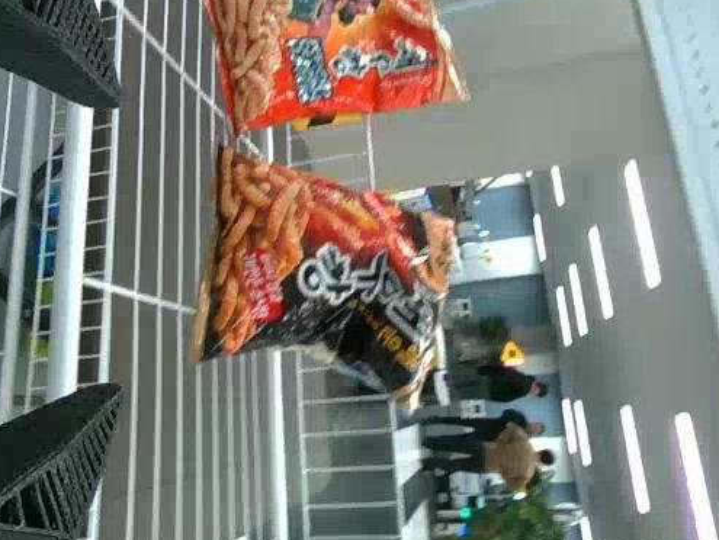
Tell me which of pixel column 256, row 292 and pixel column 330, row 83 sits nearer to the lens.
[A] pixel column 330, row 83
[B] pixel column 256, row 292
B
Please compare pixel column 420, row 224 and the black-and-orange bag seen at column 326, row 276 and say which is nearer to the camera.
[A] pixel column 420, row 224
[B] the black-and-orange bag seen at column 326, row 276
B
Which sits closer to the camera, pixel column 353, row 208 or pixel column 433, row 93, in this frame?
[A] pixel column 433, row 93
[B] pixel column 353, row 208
B
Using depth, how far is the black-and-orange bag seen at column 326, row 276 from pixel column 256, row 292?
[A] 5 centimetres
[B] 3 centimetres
A
